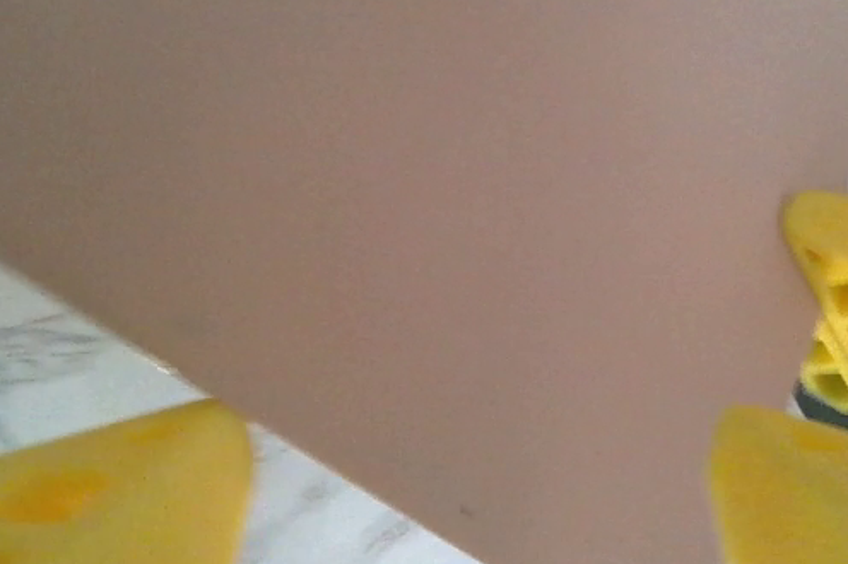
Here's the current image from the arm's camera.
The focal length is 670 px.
**Does the direction the gripper faces take it within 0.76 inches of the tan card at 445,129?**
Nope.

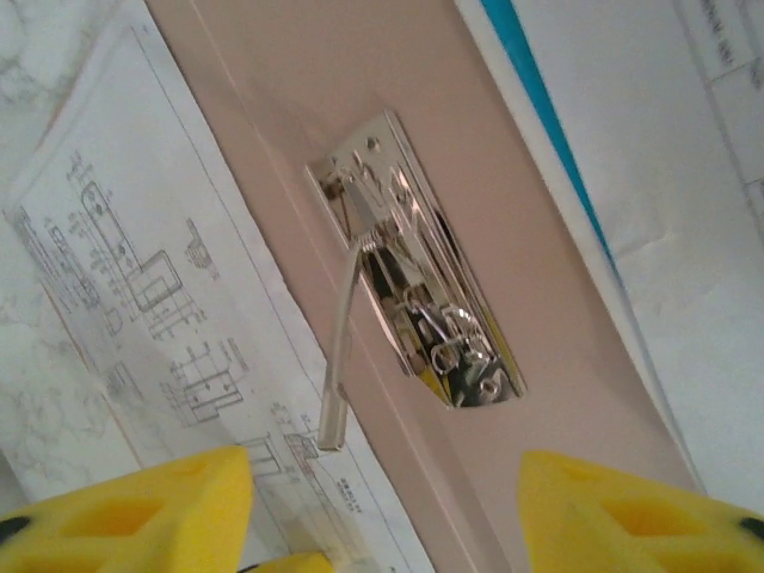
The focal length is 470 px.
**Does the direction the gripper faces take it within 2 inches of the bright cyan-blue sheet at 543,119?**
Nope.

